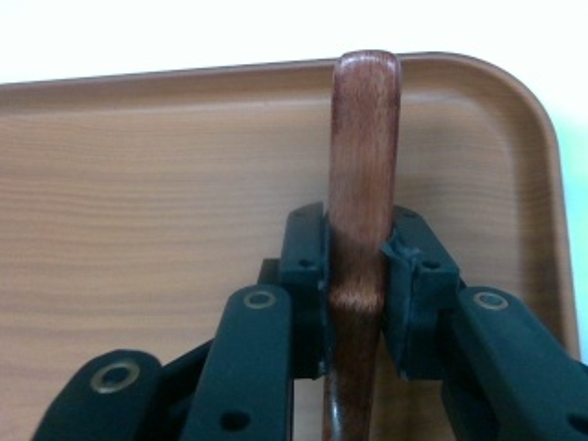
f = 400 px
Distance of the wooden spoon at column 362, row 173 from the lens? around 0.077 m
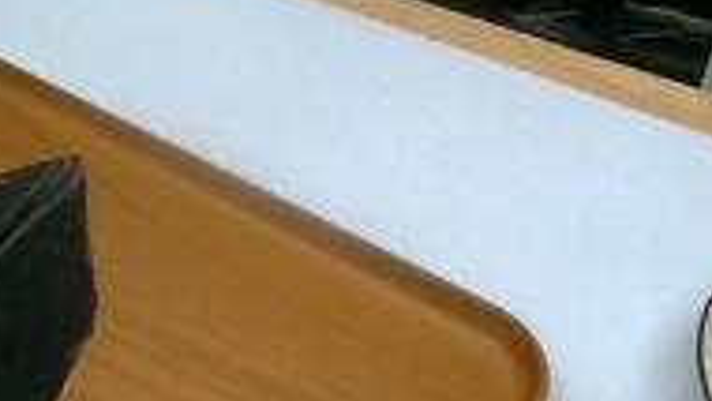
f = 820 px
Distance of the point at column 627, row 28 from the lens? around 2.154 m
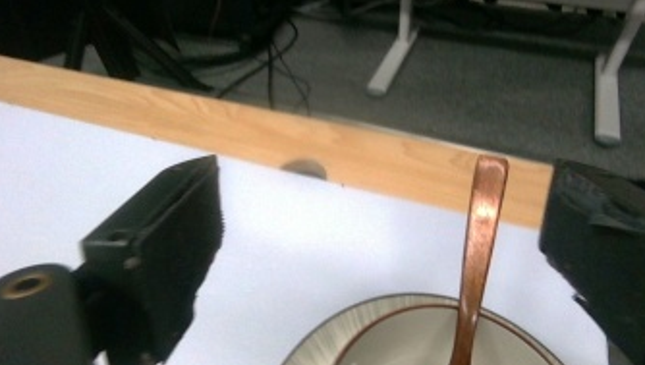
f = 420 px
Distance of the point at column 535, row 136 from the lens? around 1.328 m
